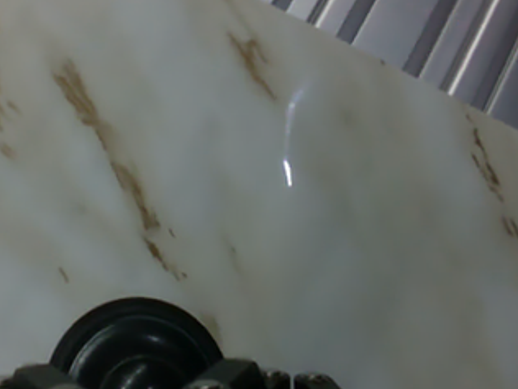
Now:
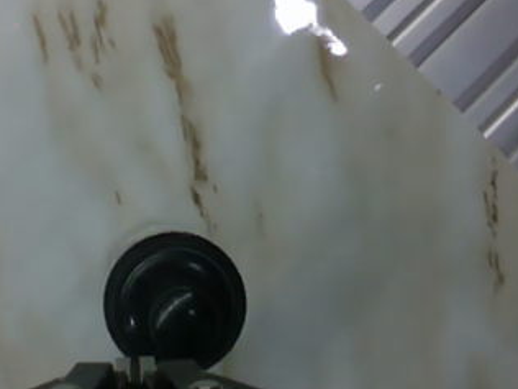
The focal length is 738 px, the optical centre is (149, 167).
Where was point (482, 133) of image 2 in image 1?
[446, 92]
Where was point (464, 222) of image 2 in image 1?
[462, 193]
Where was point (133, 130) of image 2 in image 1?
[60, 194]
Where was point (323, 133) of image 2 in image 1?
[273, 139]
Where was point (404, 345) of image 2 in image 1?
[445, 354]
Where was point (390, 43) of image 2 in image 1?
[314, 26]
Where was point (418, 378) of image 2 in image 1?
out of view
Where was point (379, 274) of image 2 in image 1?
[388, 279]
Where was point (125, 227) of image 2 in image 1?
[79, 306]
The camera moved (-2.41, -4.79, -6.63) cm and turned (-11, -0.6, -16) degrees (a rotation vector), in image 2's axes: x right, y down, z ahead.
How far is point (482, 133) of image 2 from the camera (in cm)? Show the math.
Match in image 1: (446, 92)
Lens distortion: small
Corrected for the turn = (446, 92) rotated by (11, 0.6, 16) degrees = (493, 36)
Shift in y = 36 - 133 = -97 px
Pixels from centre = 36 - 167 = -131 px
Depth = (focal length · move down - pixels from centre · move ahead) / shift = (738 · (-4.79) - (-131) · (-6.63)) / (-97) = (-3535.02 - 868.53) / (-97) = -4403.55 / (-97) = 45.4 cm
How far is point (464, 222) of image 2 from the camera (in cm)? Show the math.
Match in image 1: (462, 193)
Lens distortion: small
Corrected for the turn = (462, 193) rotated by (11, 0.6, 16) degrees = (471, 140)
Shift in y = 140 - 222 = -82 px
Pixels from centre = 140 - 167 = -27 px
Depth = (focal length · move down - pixels from centre · move ahead) / shift = (738 · (-4.79) - (-27) · (-6.63)) / (-82) = (-3535.02 - 179.01) / (-82) = -3714.03 / (-82) = 45.3 cm
